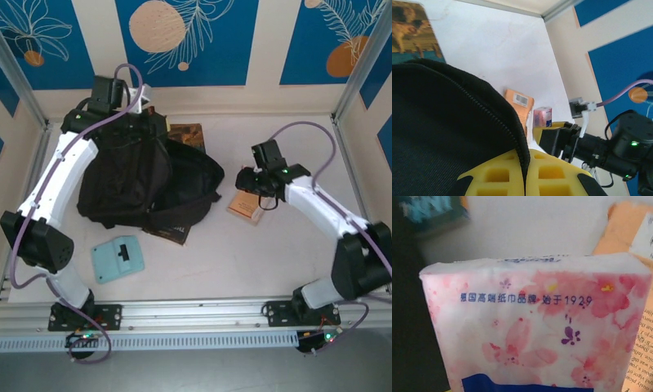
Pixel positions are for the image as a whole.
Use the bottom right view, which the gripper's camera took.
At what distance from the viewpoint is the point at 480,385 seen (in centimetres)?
5.6

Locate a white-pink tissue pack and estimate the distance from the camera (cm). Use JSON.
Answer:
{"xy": [537, 365], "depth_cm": 5.2}

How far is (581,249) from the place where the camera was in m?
0.219

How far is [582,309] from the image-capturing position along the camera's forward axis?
4.8 centimetres

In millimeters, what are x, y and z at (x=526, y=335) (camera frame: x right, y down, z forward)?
(1, 8, 50)

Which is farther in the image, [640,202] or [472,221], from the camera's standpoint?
[472,221]

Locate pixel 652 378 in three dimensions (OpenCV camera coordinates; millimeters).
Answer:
(93, 60, 169)

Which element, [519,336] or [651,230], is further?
[651,230]

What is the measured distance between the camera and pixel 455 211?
0.264m

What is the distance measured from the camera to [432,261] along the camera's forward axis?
0.276 metres

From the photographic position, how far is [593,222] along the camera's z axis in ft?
0.712

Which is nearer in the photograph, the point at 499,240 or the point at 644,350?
the point at 644,350

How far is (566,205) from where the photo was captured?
0.228m

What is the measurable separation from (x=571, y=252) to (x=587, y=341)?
180mm

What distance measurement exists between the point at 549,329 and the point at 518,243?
200 mm

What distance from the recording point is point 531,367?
5.2 cm

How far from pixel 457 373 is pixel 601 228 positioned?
0.193m

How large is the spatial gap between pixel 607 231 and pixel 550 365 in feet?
0.546
